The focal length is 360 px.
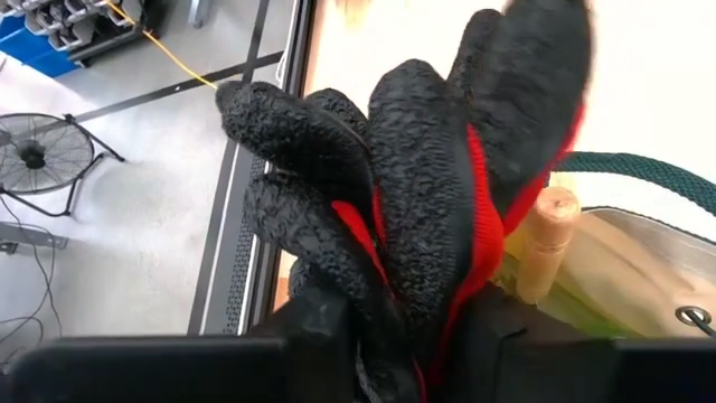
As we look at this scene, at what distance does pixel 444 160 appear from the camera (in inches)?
2.96

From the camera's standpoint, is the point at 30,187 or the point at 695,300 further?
the point at 30,187

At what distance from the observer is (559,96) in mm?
81

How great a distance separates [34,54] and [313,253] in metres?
3.799

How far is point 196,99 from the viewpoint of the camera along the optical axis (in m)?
2.040

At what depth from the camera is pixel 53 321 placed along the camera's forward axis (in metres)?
1.910

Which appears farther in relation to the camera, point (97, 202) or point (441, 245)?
point (97, 202)

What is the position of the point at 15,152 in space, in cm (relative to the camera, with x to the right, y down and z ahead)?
(-186.5, -28.0, 193.3)

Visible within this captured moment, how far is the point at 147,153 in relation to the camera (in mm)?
2071

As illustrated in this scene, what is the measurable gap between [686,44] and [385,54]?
0.874ft

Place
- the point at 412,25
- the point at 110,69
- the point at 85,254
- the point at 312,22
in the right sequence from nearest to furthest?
1. the point at 412,25
2. the point at 312,22
3. the point at 85,254
4. the point at 110,69

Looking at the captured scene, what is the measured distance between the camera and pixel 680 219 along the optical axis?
246 millimetres

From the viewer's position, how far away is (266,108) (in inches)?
3.06

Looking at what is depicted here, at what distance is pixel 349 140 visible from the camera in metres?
0.081

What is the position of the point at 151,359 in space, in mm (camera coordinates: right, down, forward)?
(-20, 15, 35)

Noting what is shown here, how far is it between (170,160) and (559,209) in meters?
2.149

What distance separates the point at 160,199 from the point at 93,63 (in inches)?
68.78
